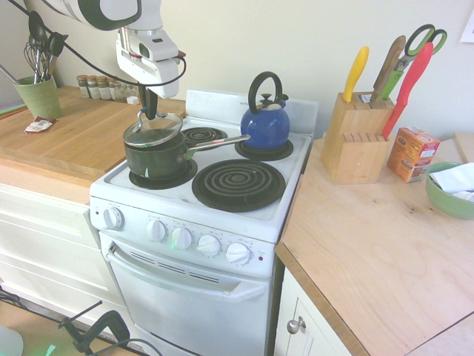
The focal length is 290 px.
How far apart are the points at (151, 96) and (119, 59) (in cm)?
11.8
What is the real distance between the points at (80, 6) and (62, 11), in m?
0.09
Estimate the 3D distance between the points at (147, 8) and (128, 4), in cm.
5.4
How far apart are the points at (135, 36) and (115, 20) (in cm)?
7.2
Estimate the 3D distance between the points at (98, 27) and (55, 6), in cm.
10.4
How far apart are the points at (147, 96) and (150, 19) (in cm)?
17.1
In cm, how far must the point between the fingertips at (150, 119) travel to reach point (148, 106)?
4.7
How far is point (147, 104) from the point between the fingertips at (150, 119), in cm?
4.9
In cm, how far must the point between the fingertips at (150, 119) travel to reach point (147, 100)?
6.1
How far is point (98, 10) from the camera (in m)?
0.46
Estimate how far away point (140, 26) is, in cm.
54.9
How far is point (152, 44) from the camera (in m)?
0.56
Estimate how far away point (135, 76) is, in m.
0.66
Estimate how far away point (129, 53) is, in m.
0.61
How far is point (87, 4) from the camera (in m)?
0.45
